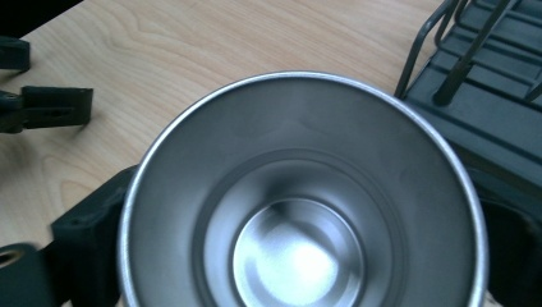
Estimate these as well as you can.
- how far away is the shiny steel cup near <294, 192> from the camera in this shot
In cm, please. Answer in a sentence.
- The shiny steel cup near <294, 192> lies at roughly 12.5 cm from the camera.
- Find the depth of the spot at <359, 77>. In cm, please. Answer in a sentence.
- The distance between the lens and the spot at <359, 77> is 18.5 cm.
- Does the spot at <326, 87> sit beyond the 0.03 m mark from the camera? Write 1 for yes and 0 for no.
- 1
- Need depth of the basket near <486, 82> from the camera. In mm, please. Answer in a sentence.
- The estimated depth of the basket near <486, 82> from the camera is 143 mm.
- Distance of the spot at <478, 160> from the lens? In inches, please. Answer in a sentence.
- From the viewpoint of this photo, the spot at <478, 160> is 5.4 in away.
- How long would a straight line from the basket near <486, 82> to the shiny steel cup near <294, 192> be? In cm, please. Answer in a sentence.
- The real-world distance between the basket near <486, 82> and the shiny steel cup near <294, 192> is approximately 11.6 cm.
